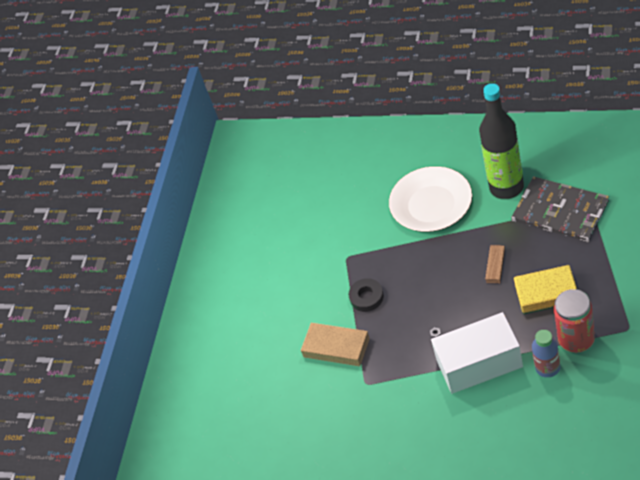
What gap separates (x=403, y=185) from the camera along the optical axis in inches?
112.55

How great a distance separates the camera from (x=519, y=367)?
2.53 m

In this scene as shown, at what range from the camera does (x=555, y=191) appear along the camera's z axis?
276.5 cm

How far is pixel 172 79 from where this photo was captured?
425.6cm

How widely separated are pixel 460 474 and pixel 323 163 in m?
0.86

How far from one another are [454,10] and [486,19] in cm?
11.7

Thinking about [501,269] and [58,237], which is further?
[58,237]

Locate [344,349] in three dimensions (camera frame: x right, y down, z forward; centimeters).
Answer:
(4.9, 22.0, 261.4)

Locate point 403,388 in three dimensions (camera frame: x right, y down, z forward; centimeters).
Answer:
(16.4, 29.2, 256.2)

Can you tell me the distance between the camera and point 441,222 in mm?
2783

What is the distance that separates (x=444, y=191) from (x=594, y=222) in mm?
338

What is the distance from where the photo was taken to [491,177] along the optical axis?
275.7 cm

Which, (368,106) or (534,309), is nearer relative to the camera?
(534,309)

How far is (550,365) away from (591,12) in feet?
6.13

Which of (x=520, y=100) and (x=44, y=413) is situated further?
(x=520, y=100)

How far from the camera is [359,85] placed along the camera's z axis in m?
4.06

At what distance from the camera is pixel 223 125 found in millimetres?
3116
